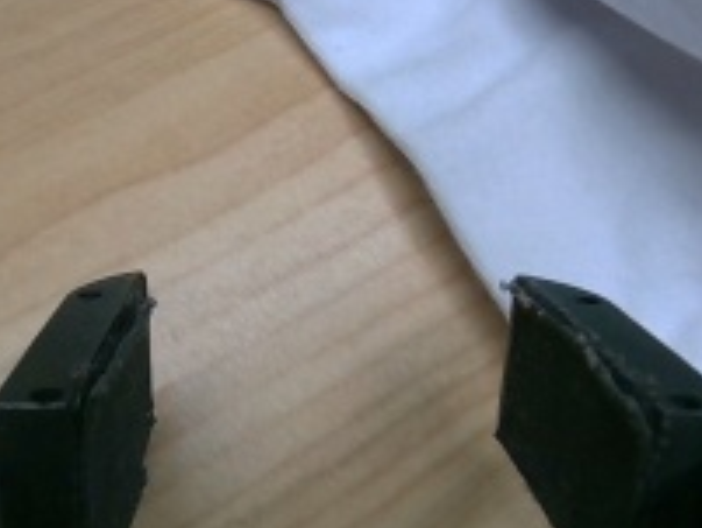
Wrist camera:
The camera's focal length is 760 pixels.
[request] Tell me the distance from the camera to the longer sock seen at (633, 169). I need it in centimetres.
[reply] About 13 cm.
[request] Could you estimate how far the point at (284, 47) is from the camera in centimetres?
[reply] About 15 cm.
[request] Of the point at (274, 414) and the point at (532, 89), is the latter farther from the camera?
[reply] Yep.
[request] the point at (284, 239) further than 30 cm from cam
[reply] Nope.
